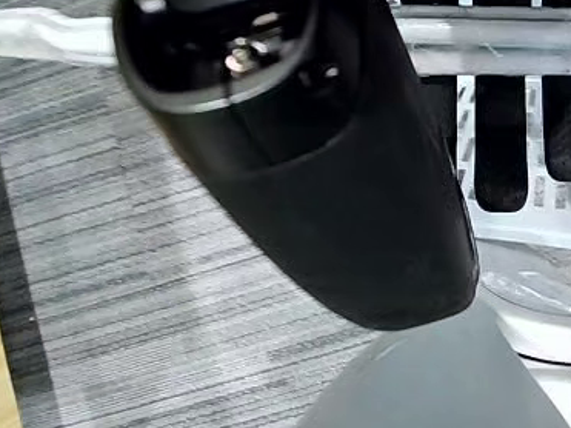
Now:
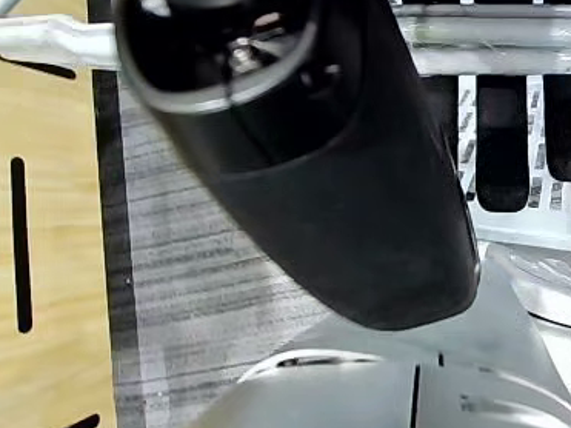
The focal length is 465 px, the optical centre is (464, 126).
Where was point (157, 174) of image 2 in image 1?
[47, 196]
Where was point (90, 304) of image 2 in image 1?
out of view
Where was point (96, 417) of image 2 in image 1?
out of view
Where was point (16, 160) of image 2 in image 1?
out of view
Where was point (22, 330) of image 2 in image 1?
out of view
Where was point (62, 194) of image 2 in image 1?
out of view
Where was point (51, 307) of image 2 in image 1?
out of view
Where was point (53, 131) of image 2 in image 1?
out of view
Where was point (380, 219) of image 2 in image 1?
on the gripper
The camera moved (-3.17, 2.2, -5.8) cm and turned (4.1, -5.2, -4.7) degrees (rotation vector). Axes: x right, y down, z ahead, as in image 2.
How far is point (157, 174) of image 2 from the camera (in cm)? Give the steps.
Match in image 1: (47, 196)
Lens distortion: small
With the camera's turn undone = (47, 196) rotated by (-4.1, 5.2, 4.7) degrees = (109, 193)
Disparity in x = 109 - 157 = -48 px
Pixels from centre = 109 - 464 = -355 px
Depth = (focal length * move right - pixels from centre * move ahead) / disparity = (465 * (-3.17) - (-355) * (-5.8)) / (-48) = (-1474.05 - 2059) / (-48) = -3533.05 / (-48) = 73.6 cm
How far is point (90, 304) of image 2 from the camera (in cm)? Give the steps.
Match in image 1: out of view, so can't triangulate
Estimated depth ~ 56.8 cm
